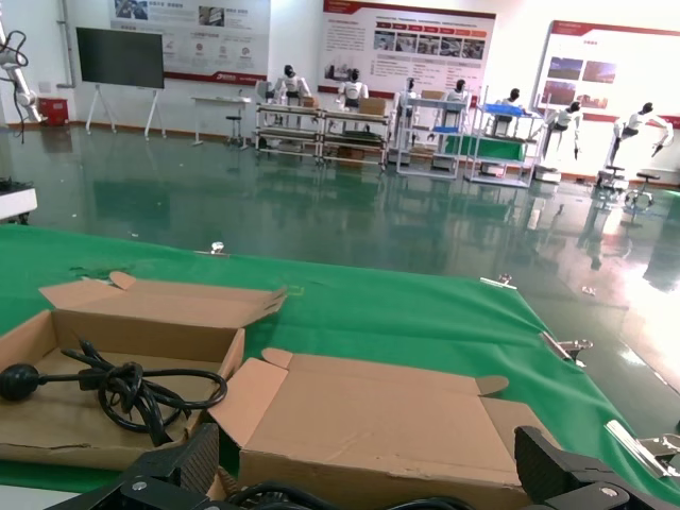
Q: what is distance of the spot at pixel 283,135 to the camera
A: Looks like 5.633 metres.
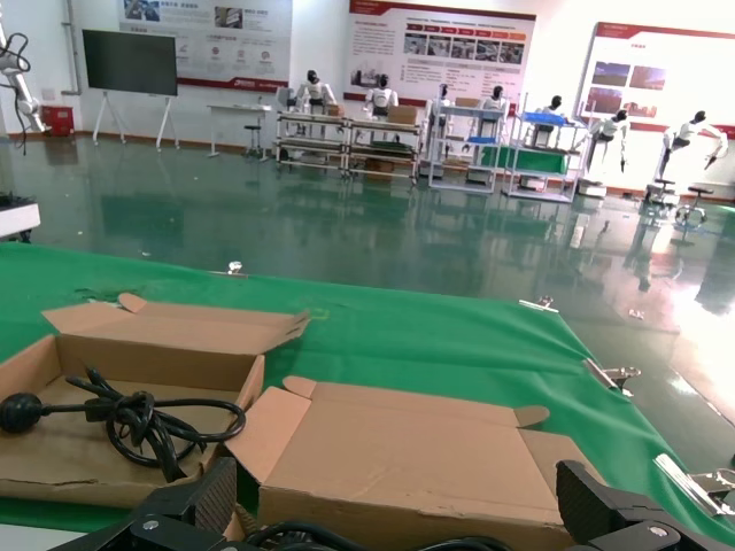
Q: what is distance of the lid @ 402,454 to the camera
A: Looks like 0.401 metres.
